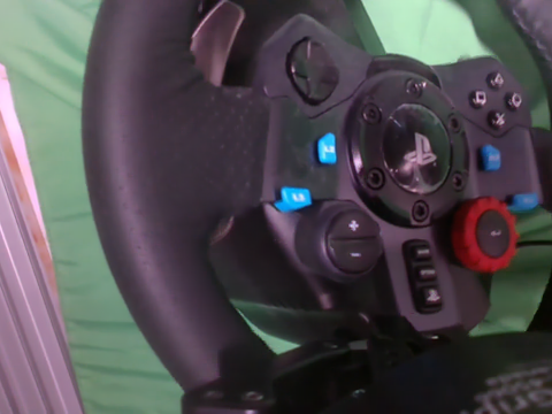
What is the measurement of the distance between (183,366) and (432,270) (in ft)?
0.390

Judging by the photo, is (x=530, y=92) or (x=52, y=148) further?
(x=52, y=148)

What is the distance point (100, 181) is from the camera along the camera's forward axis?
156mm

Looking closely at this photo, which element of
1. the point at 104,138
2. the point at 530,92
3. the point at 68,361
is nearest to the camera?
the point at 104,138

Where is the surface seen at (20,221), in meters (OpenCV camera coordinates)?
(-0.239, 0.013, 0.501)

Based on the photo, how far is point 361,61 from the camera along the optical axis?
8.87 inches

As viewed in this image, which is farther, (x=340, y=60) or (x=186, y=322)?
(x=340, y=60)

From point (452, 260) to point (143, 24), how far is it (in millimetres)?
164

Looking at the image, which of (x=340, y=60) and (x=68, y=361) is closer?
(x=340, y=60)

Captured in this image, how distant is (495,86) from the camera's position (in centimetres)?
25.6

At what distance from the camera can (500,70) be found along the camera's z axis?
0.261m

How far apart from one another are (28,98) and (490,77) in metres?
0.366

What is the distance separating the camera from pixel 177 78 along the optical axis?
165mm

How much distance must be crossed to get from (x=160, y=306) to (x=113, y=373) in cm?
41.7

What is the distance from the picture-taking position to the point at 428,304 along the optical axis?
0.720 ft

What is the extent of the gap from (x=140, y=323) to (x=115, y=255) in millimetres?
22

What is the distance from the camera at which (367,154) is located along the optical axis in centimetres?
21.5

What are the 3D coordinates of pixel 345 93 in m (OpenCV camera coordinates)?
(0.029, -0.047, 0.216)

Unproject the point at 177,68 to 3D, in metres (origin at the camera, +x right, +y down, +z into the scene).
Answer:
(-0.031, -0.043, 0.165)

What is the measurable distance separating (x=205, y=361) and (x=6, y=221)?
41.8cm

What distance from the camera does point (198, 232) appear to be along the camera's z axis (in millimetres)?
165

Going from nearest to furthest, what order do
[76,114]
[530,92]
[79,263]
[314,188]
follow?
1. [314,188]
2. [530,92]
3. [76,114]
4. [79,263]

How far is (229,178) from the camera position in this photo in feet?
0.577
